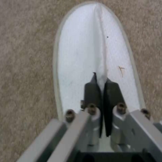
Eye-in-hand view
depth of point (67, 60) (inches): 6.8
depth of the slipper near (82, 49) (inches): 6.7
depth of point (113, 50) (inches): 6.2
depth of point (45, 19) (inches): 8.9
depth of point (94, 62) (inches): 6.2
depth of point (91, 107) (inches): 3.6
